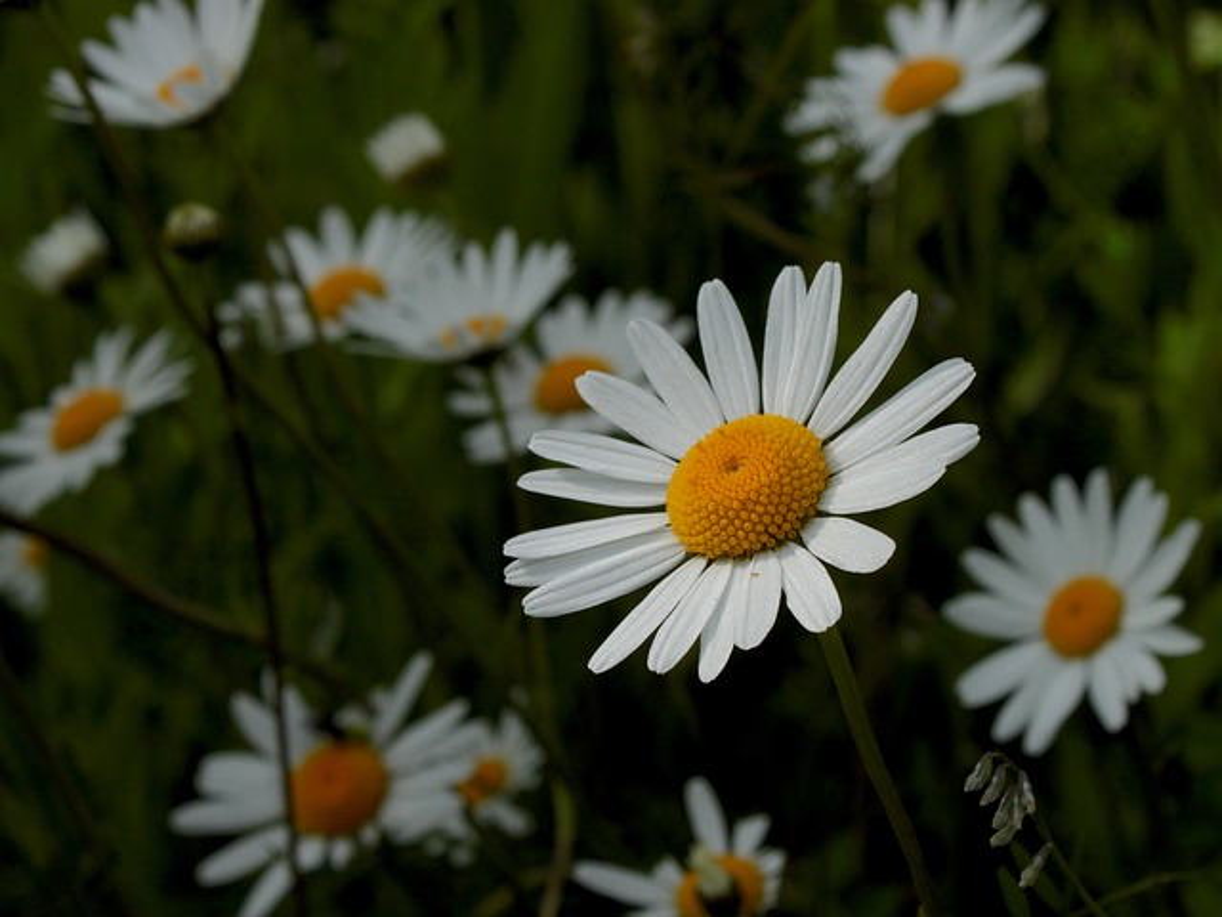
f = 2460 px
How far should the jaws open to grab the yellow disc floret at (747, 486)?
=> Probably around 1.6 cm.
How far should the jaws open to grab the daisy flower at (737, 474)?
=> Probably around 4.8 cm.
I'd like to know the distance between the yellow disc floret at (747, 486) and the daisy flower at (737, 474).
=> My estimate is 0.2 cm.
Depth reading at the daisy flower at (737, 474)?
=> 23.1 cm.
